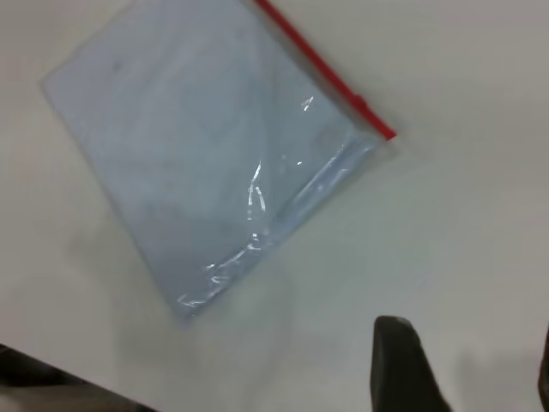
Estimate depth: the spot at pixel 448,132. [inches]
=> about 16.3 in
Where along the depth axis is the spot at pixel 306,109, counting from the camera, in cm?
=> about 44.8 cm
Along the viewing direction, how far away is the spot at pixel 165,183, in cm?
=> about 47.8 cm
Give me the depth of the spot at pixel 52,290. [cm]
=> about 49.0 cm
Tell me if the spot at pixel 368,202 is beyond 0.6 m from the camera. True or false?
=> false
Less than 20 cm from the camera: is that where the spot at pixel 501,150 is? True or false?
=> false
